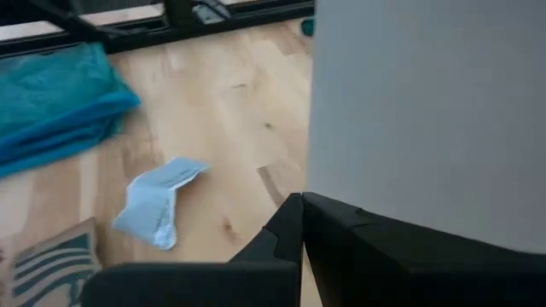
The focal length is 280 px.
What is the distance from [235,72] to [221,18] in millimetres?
153

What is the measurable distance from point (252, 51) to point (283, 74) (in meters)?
0.084

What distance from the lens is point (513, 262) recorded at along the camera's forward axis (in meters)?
0.035

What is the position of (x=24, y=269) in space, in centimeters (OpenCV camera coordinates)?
(-18.9, 8.6, 20.7)

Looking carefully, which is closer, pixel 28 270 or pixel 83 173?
pixel 28 270

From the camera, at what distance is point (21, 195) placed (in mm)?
277

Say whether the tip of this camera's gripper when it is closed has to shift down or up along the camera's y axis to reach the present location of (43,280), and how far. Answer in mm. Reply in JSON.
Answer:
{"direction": "down", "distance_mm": 75}

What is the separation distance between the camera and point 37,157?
301 millimetres

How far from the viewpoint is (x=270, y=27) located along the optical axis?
0.522m

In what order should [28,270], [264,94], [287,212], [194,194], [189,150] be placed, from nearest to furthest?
[287,212] < [28,270] < [194,194] < [189,150] < [264,94]

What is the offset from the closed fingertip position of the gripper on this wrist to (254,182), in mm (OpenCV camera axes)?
(-31, 10, 181)

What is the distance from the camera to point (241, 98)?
382 mm

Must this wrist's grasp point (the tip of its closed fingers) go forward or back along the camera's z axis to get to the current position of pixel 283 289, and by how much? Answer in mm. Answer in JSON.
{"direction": "back", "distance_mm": 73}

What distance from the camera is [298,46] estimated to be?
18.81 inches

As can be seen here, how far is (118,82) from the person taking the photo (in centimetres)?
37.2

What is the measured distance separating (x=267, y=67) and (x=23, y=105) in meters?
0.323

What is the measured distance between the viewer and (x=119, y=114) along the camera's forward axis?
0.349m

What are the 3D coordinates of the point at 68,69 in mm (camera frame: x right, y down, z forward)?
(-293, -122, 390)

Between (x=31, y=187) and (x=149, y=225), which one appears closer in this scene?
(x=149, y=225)

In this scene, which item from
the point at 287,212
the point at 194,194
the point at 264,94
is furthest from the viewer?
the point at 264,94

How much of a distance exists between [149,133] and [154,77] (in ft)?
0.401

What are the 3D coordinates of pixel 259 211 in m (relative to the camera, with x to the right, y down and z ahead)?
(-0.014, 0.055, 0.268)

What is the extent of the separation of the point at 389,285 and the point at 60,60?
1.701 feet

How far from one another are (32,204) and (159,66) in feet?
0.835

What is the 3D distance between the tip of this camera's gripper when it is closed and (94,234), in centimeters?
20.6

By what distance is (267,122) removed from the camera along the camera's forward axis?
35.1cm

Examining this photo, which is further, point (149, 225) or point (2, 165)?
point (2, 165)
